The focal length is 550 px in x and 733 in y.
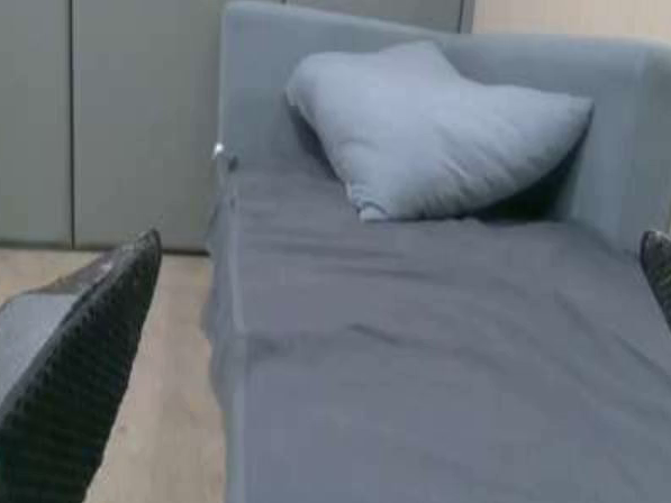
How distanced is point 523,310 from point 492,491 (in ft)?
1.04

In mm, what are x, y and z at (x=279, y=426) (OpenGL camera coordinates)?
(-40, -94, -399)

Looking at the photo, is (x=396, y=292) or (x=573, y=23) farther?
(x=573, y=23)

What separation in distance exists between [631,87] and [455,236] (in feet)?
1.26

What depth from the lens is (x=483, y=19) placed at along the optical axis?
166.4 cm

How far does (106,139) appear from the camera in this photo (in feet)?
5.16

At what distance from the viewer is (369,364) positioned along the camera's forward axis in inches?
19.38

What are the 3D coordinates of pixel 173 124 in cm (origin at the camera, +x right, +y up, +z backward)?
(-46.6, 27.7, -160.5)

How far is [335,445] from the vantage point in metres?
0.39

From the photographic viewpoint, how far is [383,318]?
0.58 meters

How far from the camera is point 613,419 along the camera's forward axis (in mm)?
469

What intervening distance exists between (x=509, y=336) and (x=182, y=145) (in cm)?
125.3

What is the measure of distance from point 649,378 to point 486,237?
1.250 ft

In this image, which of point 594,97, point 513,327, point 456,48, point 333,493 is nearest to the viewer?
point 333,493

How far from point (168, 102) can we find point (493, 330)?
124.9 centimetres

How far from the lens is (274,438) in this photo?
0.39m

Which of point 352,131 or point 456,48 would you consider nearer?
point 352,131

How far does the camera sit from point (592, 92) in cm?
102.7

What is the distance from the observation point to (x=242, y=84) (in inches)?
59.13

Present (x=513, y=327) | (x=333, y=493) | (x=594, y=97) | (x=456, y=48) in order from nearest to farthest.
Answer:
(x=333, y=493) → (x=513, y=327) → (x=594, y=97) → (x=456, y=48)

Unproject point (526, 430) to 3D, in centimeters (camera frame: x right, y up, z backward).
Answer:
(15.2, -10.7, -43.4)

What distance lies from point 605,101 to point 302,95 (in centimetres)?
65.6

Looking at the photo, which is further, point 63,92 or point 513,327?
point 63,92
